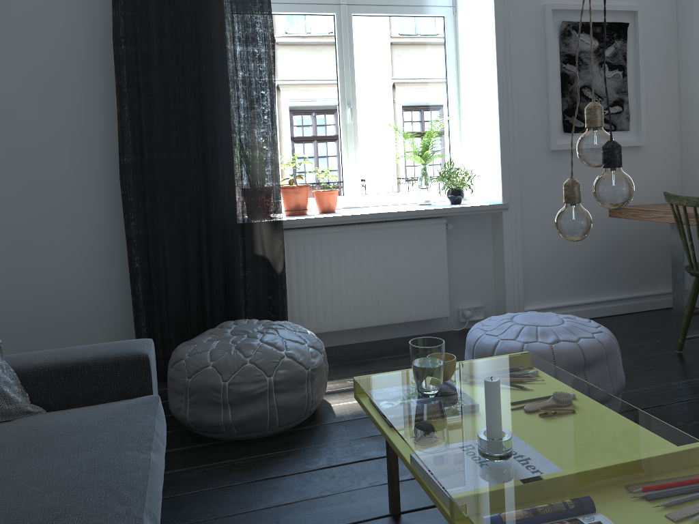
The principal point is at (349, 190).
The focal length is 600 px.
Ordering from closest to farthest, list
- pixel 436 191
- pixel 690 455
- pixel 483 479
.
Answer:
pixel 436 191 → pixel 690 455 → pixel 483 479

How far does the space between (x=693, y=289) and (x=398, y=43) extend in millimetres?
2234

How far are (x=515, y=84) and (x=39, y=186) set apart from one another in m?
2.69

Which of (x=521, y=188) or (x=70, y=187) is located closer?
(x=70, y=187)

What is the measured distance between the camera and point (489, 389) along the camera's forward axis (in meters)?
1.28

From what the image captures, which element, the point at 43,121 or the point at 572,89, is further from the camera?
the point at 572,89

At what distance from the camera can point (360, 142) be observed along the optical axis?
3895 mm

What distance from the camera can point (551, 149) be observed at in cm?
368

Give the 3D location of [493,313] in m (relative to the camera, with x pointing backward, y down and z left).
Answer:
(-3.76, 0.77, -0.90)

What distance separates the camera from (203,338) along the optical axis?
253cm

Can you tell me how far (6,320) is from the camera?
2.94 meters

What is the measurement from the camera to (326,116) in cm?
383

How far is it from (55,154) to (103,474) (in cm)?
205

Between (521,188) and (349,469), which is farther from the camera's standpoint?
(521,188)

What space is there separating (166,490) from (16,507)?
874 millimetres

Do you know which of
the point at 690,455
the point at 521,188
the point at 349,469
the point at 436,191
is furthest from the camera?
the point at 690,455

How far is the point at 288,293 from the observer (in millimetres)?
3326

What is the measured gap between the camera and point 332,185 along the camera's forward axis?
3.60 m

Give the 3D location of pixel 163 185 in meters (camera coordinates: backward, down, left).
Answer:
(-2.96, -0.02, 0.92)

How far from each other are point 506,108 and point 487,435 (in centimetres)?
259

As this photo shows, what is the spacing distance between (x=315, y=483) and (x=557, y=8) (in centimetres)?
300

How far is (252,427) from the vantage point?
2281 millimetres

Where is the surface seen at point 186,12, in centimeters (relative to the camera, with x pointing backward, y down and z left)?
(-299, -88, 81)
